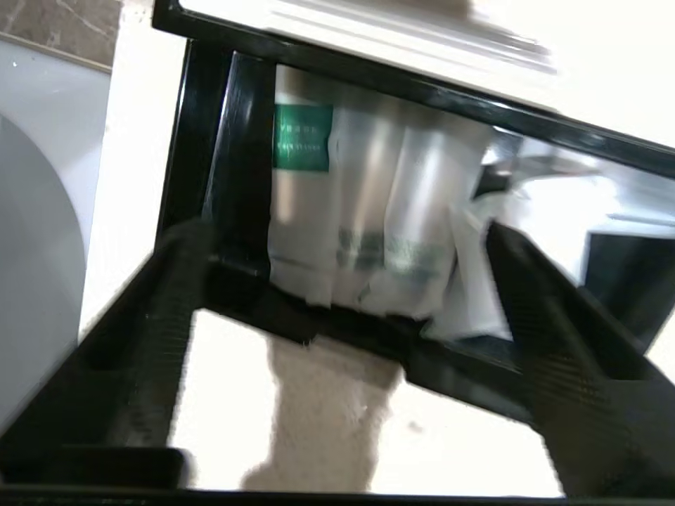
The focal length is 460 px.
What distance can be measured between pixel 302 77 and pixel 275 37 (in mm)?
30

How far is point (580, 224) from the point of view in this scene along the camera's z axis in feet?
0.59

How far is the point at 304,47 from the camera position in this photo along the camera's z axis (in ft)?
0.52

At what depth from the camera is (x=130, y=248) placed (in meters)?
0.27

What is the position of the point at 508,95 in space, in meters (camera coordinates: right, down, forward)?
(0.057, -0.053, 0.157)

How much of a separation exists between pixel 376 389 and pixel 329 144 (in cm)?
14.7

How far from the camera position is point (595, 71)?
0.15 meters

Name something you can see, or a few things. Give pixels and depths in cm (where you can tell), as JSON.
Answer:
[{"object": "packets", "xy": [366, 210], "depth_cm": 20.2}, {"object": "drawer", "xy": [351, 337]}]

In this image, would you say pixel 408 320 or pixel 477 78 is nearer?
pixel 477 78

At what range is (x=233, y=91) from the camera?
0.693ft

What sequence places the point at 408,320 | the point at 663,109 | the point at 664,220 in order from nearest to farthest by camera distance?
the point at 663,109 < the point at 664,220 < the point at 408,320

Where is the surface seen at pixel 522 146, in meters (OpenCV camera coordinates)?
(0.069, -0.040, 0.177)

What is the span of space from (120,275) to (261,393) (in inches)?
4.42

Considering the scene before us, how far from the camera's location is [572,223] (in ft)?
0.59

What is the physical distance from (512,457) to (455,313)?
11.4 cm

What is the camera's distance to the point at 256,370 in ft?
0.90

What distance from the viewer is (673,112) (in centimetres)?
15.4

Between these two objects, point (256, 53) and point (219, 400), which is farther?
point (219, 400)
